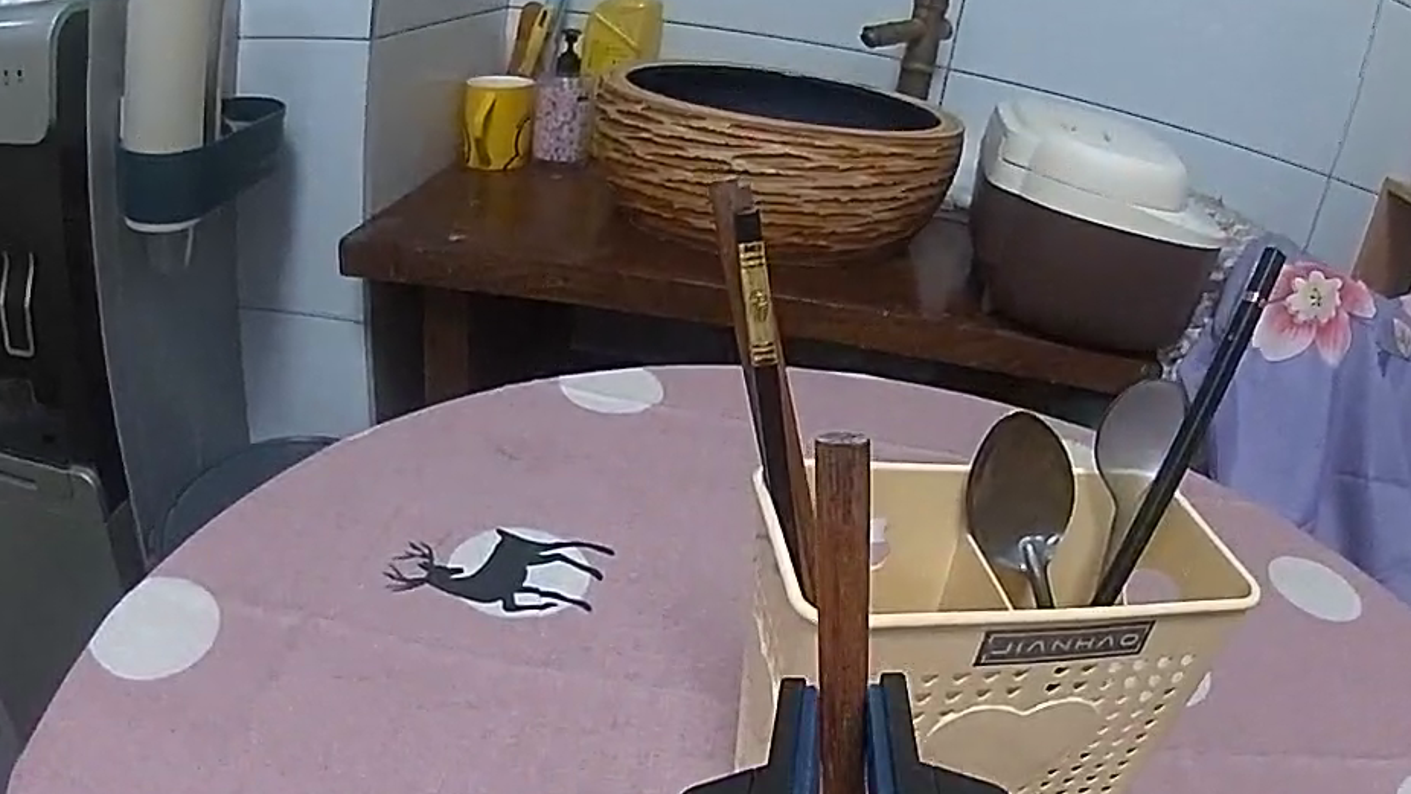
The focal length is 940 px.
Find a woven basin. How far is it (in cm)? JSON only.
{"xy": [854, 169], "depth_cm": 80.4}
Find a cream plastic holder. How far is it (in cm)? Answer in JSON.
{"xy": [1049, 706], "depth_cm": 25.4}
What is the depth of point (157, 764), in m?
0.284
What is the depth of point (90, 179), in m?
0.545
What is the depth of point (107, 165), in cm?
56.0
